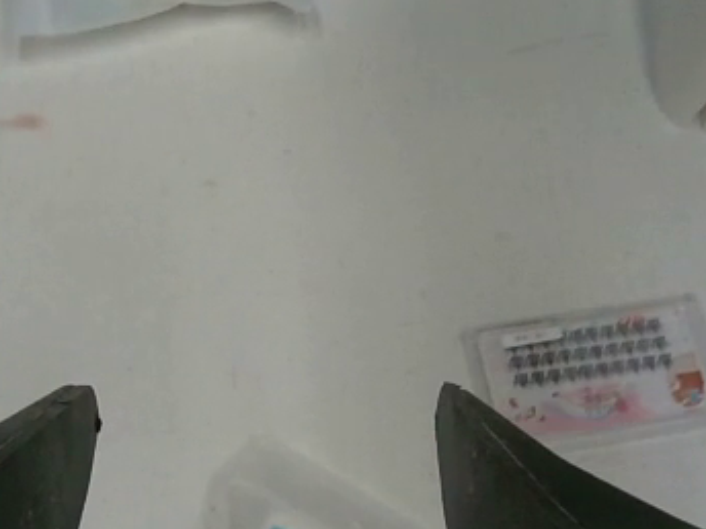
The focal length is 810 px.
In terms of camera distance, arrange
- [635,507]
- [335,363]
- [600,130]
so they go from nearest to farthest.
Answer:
1. [635,507]
2. [335,363]
3. [600,130]

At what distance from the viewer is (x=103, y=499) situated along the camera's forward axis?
0.343 m

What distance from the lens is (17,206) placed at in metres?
0.396

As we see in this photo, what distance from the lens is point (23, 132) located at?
414 mm

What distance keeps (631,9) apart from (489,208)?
0.165 meters

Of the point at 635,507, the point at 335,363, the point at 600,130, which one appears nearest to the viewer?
the point at 635,507

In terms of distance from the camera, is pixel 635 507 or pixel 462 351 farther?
pixel 462 351

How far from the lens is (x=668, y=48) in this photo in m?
0.469

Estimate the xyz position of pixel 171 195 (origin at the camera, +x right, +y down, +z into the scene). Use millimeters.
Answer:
(-93, -35, 409)

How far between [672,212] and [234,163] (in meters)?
0.231

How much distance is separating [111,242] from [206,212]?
50 mm

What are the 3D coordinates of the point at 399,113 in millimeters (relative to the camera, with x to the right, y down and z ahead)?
(24, -81, 444)

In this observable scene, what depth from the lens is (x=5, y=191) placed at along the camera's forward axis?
15.72 inches

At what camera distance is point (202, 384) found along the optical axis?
37.0 centimetres

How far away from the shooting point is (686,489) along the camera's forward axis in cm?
37.5

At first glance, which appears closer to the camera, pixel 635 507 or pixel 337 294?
pixel 635 507

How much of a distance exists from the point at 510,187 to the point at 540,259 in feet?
0.140

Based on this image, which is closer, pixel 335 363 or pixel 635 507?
pixel 635 507

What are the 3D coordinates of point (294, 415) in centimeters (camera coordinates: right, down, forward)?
(-2.7, 7.0, 36.8)

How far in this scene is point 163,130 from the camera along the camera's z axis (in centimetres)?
42.4

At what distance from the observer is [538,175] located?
0.437m

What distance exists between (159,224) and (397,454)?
163 millimetres
